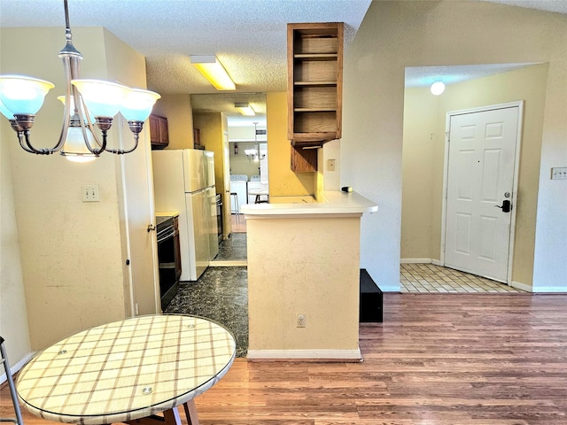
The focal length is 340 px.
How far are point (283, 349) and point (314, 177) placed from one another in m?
2.82

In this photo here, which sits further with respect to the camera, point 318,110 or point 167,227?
point 167,227

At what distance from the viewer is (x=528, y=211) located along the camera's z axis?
365cm

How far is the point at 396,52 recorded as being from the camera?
136 inches

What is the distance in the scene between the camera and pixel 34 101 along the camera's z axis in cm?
119

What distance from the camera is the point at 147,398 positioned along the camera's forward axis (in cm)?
114

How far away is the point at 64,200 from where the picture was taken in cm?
238

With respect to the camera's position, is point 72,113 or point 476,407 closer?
point 72,113

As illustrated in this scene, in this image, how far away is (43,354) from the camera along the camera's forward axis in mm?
1408

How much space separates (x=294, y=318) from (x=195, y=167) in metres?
2.47

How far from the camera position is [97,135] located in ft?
7.76

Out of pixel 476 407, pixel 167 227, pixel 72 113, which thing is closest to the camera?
pixel 72 113

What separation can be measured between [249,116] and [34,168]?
457 centimetres

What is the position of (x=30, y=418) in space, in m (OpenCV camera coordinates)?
(-1.43, 1.16, 1.93)

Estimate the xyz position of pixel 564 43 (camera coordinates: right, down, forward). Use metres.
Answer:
(2.77, -1.66, 3.37)

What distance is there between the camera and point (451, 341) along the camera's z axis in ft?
8.90

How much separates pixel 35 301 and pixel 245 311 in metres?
1.70

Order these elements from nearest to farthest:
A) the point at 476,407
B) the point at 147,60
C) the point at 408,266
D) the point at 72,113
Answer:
the point at 72,113, the point at 476,407, the point at 147,60, the point at 408,266

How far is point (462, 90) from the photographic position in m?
4.22

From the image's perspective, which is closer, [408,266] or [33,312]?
[33,312]

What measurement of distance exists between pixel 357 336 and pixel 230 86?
303cm

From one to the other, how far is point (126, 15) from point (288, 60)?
3.40 ft

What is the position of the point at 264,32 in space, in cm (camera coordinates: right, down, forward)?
(-14, -128, 244)
